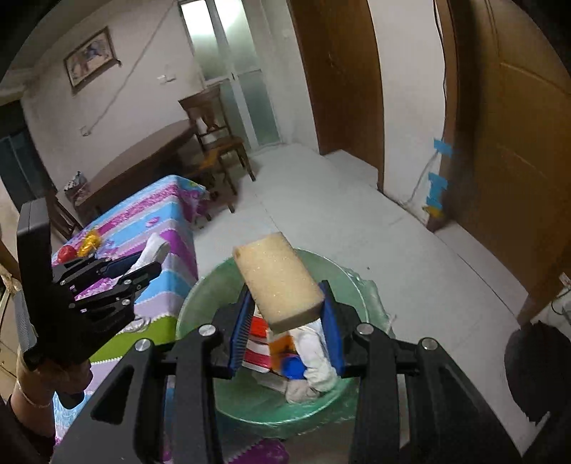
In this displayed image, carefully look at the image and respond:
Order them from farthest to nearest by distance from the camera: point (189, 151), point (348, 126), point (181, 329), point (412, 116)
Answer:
point (189, 151)
point (348, 126)
point (412, 116)
point (181, 329)

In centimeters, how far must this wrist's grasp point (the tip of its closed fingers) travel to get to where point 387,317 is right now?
15.4

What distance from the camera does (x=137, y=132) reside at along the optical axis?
1604 millimetres

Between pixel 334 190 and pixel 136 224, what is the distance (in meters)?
1.325

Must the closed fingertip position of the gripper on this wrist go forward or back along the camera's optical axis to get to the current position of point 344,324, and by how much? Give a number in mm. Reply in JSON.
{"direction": "back", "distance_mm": 44}

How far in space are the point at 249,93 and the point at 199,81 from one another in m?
0.555

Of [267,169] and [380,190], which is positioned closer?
[380,190]

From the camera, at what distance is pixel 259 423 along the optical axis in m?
0.147

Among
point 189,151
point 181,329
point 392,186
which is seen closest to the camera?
point 181,329

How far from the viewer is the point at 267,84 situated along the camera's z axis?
1.858m

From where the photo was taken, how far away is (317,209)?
1418mm

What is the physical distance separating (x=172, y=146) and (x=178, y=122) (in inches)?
30.12

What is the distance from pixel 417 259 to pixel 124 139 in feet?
8.543

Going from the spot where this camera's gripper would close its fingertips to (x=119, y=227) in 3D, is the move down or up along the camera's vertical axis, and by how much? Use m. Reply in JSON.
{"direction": "up", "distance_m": 0.063}

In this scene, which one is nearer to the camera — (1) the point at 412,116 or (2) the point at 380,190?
(1) the point at 412,116

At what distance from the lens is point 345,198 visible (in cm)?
143.3

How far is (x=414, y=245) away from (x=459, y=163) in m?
0.501

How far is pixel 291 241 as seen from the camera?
1.273m

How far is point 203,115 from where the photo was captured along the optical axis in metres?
1.696

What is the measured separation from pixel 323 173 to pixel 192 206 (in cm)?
130.1

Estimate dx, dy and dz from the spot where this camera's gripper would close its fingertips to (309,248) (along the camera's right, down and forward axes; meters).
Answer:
(0.119, 0.030, 1.068)

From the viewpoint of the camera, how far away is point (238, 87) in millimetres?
1826

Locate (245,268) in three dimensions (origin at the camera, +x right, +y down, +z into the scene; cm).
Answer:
(-2.3, 1.7, 11.8)

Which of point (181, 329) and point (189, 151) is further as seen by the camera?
point (189, 151)

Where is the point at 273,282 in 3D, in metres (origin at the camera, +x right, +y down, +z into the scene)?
(-0.008, 0.024, 0.111)

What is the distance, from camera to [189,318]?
0.869ft

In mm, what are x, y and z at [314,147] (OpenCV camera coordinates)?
(260, -876, 2015)
